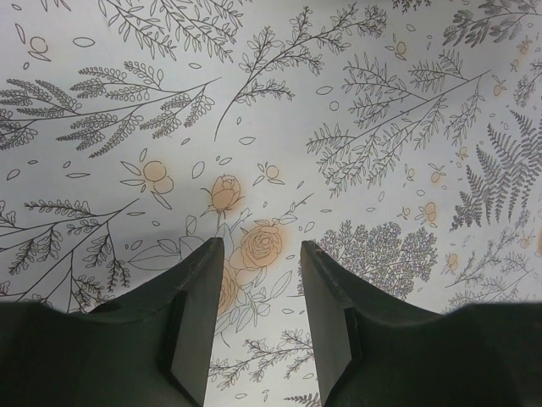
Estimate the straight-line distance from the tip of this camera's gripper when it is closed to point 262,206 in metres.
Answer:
0.05

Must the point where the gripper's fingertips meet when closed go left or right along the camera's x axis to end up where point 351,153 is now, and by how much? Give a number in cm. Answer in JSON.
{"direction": "right", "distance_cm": 5.7}

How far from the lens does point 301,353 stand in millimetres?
229

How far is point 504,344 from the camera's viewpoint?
0.03m

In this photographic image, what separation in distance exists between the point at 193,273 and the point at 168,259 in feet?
0.26

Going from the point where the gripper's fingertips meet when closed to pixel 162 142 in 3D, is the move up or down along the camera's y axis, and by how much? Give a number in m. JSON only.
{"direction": "up", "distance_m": 0.049}

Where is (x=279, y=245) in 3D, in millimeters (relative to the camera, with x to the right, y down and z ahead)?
(9, 24, 202)

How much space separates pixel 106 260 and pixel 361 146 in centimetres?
16.2

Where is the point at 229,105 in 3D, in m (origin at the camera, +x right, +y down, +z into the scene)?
(-0.018, -0.052, 0.171)

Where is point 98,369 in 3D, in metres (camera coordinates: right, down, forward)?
(-0.023, 0.023, 0.046)

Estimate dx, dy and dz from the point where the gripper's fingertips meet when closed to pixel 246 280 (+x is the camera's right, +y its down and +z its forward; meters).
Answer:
(-0.009, 0.026, 0.048)

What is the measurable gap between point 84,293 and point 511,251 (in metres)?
0.36

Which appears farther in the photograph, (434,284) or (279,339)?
(434,284)

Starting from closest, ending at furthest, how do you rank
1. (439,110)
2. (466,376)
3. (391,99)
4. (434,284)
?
(466,376) < (391,99) < (439,110) < (434,284)

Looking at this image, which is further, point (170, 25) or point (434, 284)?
point (434, 284)

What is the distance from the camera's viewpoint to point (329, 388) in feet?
0.28

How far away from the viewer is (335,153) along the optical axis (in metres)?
0.20

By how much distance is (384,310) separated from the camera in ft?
0.23

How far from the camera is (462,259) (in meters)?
0.28

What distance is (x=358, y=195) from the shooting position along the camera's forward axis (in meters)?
0.22

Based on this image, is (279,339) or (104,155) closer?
(104,155)

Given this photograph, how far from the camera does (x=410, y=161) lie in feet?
0.77

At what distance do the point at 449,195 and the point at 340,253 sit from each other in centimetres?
10.9

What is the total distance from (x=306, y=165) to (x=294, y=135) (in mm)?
20

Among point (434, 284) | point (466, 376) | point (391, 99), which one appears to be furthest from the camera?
point (434, 284)

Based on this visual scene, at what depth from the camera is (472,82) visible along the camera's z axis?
0.24 metres

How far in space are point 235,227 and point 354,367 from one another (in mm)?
130
